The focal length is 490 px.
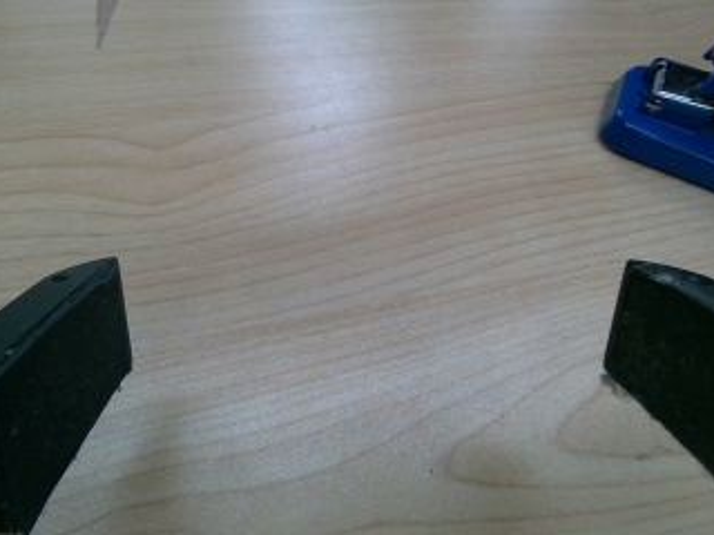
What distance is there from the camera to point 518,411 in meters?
0.118

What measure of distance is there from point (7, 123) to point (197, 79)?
67 mm

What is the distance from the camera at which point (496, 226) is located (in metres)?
0.153

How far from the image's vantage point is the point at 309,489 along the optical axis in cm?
10.1

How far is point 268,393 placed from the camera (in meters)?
0.112

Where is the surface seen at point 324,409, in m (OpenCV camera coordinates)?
(-0.008, 0.033, 0.112)

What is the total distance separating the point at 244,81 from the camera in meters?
0.182

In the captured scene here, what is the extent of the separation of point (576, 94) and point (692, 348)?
6.30 inches

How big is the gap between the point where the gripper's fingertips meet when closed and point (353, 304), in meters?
0.019

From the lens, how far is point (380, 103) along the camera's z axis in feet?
0.601

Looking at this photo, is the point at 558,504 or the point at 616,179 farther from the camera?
the point at 616,179

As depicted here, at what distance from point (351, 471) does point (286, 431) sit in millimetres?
17

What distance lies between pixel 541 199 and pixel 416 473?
0.326ft

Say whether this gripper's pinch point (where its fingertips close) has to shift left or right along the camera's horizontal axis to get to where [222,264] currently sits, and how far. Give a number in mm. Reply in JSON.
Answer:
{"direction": "left", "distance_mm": 38}

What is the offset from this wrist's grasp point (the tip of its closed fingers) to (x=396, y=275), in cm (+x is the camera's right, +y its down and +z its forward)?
(1.0, 0.0, 2.5)

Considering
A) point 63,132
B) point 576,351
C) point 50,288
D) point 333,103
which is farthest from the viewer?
point 333,103

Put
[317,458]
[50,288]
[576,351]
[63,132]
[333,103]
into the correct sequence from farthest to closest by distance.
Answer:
[333,103], [63,132], [576,351], [317,458], [50,288]

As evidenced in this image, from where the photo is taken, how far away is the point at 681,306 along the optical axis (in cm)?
7.1

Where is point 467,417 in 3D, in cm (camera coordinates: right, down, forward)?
(2.6, 3.5, 11.5)

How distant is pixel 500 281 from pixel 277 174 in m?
0.075

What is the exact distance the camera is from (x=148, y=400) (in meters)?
0.107

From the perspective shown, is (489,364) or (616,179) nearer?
(489,364)

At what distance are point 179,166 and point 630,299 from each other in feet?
0.421

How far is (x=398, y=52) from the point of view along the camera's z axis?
0.206m

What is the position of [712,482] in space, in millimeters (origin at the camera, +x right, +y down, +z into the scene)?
(79, 48, 115)

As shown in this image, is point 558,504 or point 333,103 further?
point 333,103

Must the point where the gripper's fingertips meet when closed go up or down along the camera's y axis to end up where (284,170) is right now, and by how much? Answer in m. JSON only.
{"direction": "up", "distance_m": 0.033}
